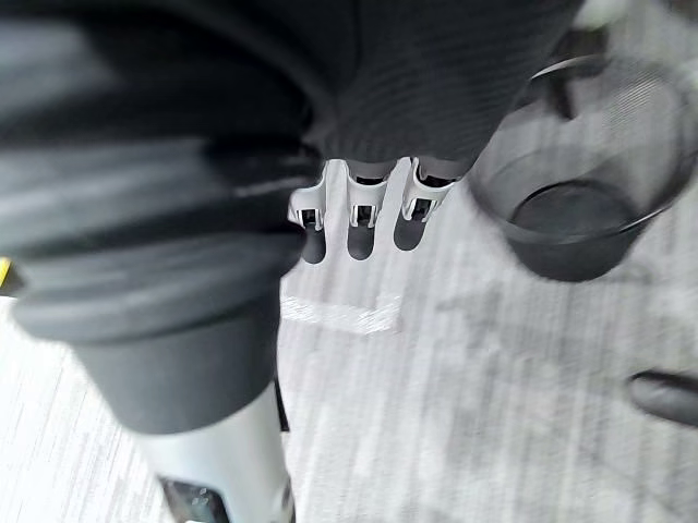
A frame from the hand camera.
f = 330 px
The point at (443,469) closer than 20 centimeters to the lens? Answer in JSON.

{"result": false}

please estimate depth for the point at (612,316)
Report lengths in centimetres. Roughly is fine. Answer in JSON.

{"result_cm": 50}

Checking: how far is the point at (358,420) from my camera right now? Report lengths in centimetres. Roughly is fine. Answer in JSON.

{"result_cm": 66}

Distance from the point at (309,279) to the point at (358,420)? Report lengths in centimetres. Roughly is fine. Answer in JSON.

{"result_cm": 33}

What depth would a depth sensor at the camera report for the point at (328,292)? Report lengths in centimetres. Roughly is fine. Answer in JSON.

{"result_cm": 77}

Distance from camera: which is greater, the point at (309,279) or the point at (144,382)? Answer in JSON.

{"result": "point at (309,279)"}

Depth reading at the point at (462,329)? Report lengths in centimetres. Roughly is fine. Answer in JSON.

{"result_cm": 60}

